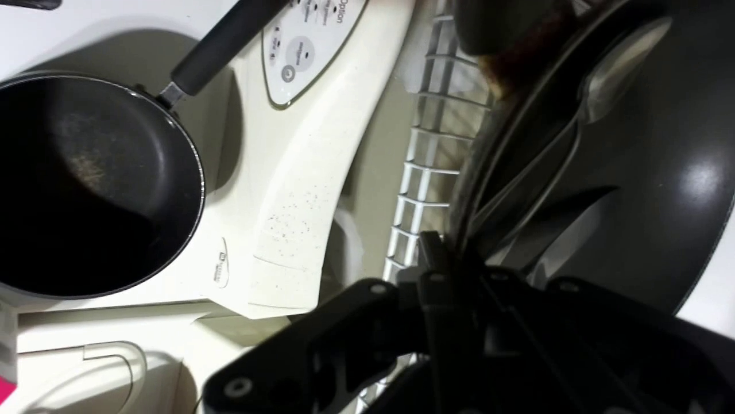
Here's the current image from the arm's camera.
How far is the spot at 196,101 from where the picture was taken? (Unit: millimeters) 481 millimeters
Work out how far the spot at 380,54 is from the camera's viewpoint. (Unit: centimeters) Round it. 46 centimeters
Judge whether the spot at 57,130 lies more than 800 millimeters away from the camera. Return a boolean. False
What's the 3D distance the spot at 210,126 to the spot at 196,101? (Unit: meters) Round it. 0.03 meters
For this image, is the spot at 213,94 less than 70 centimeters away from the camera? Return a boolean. True
